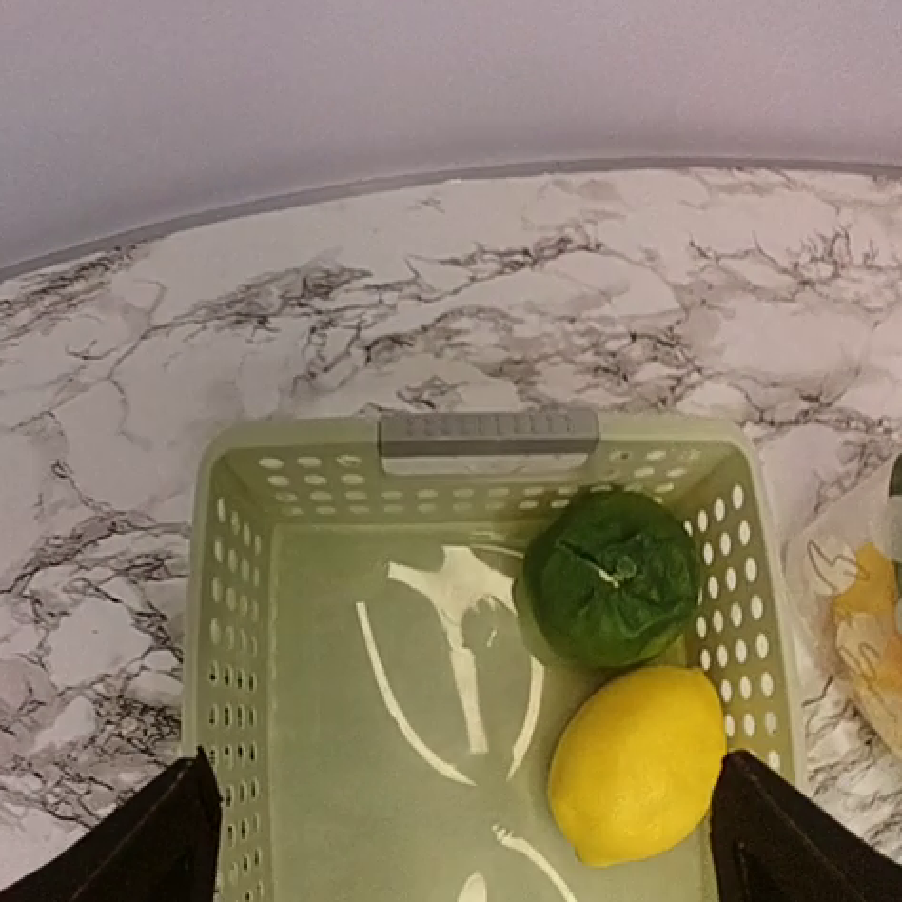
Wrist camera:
The dark green round vegetable: how wide (inches)? 2.8 inches
Looking at this photo, what's the depth of the dark green round vegetable (inches)? 9.3 inches
